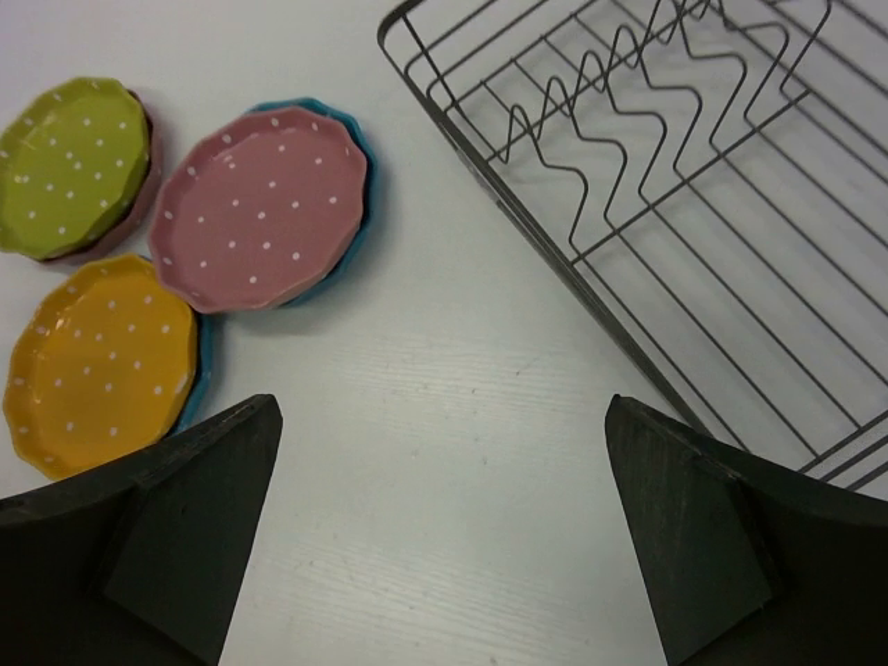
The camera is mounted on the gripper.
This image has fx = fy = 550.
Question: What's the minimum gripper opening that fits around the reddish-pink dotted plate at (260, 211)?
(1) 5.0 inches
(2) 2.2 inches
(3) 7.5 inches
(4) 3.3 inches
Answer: (3) 7.5 inches

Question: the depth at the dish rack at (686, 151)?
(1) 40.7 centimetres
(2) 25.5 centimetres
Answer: (1) 40.7 centimetres

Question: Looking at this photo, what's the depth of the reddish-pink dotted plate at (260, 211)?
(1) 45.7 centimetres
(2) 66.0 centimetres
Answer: (1) 45.7 centimetres

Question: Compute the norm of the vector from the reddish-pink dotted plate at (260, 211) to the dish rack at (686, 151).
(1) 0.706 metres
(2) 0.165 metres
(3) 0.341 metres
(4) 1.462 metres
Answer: (3) 0.341 metres

